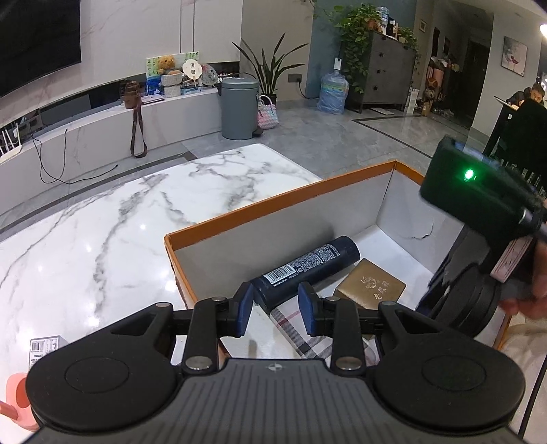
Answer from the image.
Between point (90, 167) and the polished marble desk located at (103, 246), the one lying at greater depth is point (90, 167).
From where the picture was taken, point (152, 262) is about 300 millimeters away.
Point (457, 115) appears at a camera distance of 3520 millimeters.
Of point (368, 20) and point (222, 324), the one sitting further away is point (368, 20).
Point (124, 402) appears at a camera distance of 40 millimeters.
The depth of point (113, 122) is 1216 millimeters.
